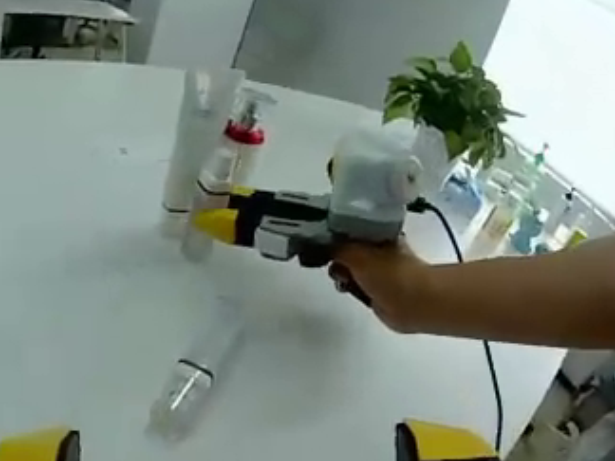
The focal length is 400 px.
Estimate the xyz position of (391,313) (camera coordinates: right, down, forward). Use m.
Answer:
(0.072, 0.068, 0.327)

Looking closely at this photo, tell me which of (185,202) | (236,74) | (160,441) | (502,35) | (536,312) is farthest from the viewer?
(502,35)

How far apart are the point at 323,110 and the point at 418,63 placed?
0.343 metres

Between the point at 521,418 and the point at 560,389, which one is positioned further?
the point at 560,389

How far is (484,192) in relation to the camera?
1.193m

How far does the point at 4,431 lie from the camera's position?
17.2 centimetres

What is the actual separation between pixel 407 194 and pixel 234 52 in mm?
2903

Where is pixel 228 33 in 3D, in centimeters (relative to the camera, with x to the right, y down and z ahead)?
(-52.7, -146.9, 267.9)

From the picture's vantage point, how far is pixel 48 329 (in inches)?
9.89

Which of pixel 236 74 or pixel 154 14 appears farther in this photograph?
pixel 154 14

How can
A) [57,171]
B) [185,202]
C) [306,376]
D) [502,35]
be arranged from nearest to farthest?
1. [306,376]
2. [185,202]
3. [57,171]
4. [502,35]

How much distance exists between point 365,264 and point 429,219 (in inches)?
19.78

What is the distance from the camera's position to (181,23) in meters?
2.407

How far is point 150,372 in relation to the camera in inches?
10.45

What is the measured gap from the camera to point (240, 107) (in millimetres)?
376

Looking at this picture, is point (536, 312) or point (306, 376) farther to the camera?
point (306, 376)

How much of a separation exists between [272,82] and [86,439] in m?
3.556

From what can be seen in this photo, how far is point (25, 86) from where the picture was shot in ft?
2.018

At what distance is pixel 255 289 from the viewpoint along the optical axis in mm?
395

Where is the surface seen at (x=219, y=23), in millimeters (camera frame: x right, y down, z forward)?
(-577, -1504, 2578)

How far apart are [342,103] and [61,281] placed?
136.9 centimetres

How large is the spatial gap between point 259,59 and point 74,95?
123.56 inches

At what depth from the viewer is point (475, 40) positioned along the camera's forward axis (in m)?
2.243
